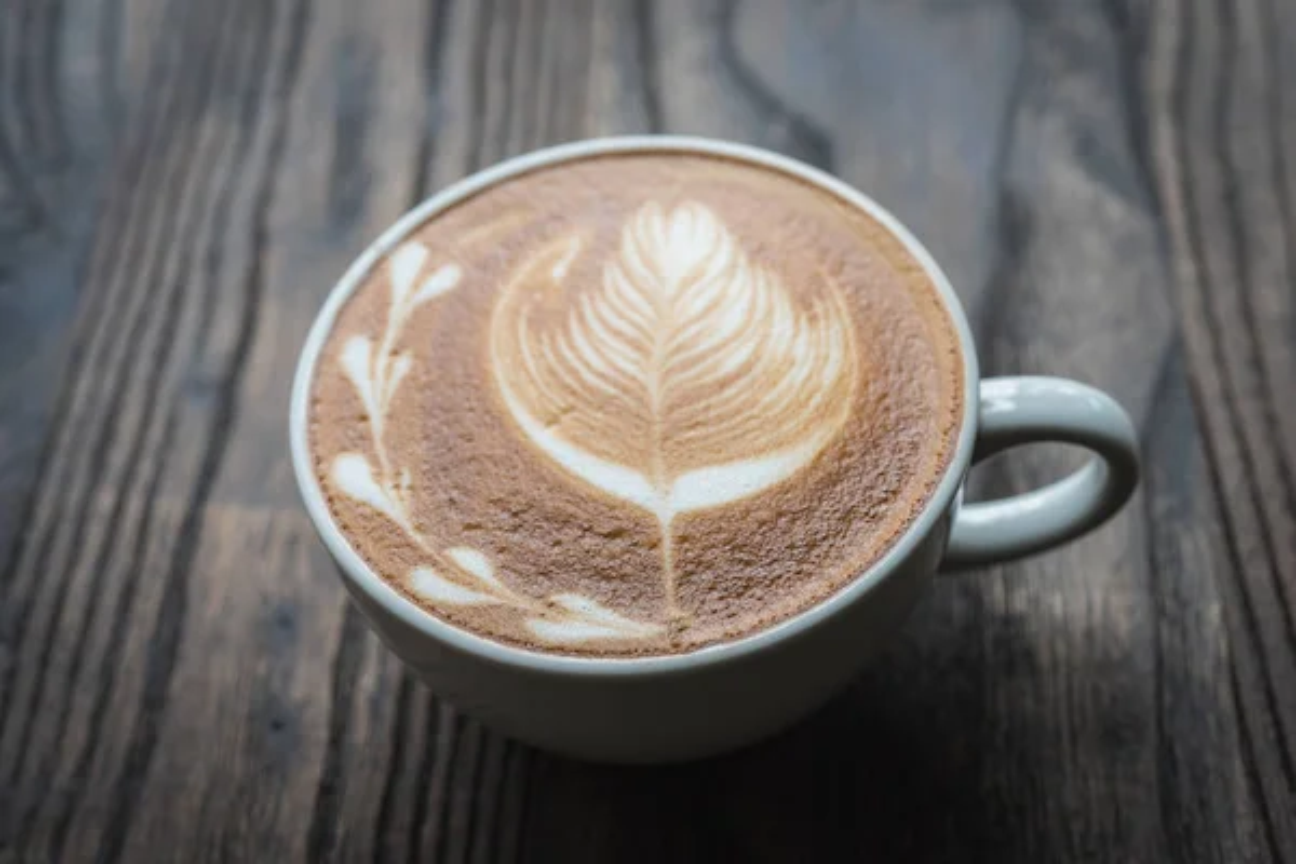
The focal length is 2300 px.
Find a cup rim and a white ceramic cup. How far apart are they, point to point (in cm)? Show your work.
Cup rim: pixel (621, 662), depth ≈ 31.9 cm
White ceramic cup: pixel (783, 649), depth ≈ 32.2 cm
Offset across the image ≈ 2.3 cm
Depth offset = 32.2 - 31.9 = 0.3 cm
Total distance = √(offset across the image² + depth offset²) = √(2.3² + 0.3²) = 2.3 cm
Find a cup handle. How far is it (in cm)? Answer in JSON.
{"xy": [1059, 497], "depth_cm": 36.7}
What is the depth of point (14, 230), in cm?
45.2
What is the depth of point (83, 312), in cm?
43.9
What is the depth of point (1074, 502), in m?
0.36
